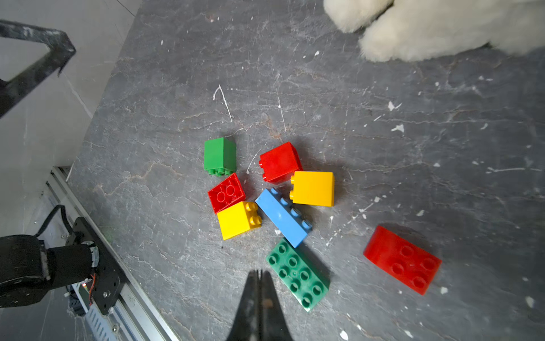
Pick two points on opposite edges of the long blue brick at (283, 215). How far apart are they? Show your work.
Real span: about 2.5 cm
Endpoints: (274, 223), (292, 208)
Span in the image = sqrt((292 - 274)^2 + (223 - 208)^2) = 23 px
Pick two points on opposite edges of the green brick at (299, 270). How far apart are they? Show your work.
Real span: about 3.4 cm
Endpoints: (285, 284), (309, 262)
Span in the image = sqrt((309 - 285)^2 + (284 - 262)^2) = 33 px
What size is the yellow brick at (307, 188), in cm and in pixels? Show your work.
Real span: about 4.0 cm
Endpoints: (293, 188), (333, 189)
Span in the image = sqrt((333 - 293)^2 + (189 - 188)^2) = 40 px
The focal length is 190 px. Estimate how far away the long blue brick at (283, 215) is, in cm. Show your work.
Distance = focal length * real span / span in the image = 190 * 2.5 / 23 = 20.7 cm
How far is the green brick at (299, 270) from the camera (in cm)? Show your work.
Distance = focal length * real span / span in the image = 190 * 3.4 / 33 = 19.6 cm
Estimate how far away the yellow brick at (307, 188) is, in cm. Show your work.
Distance = focal length * real span / span in the image = 190 * 4.0 / 40 = 19.0 cm
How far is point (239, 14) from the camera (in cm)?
31.5
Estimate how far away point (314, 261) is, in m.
0.212
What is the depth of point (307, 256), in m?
0.215
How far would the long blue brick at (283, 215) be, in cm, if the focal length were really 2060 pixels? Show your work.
Distance = focal length * real span / span in the image = 2060 * 2.5 / 23 = 223.9 cm
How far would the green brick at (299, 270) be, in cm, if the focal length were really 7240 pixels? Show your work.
Distance = focal length * real span / span in the image = 7240 * 3.4 / 33 = 745.9 cm
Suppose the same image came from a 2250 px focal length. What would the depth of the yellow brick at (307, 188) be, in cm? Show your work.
Distance = focal length * real span / span in the image = 2250 * 4.0 / 40 = 225.0 cm
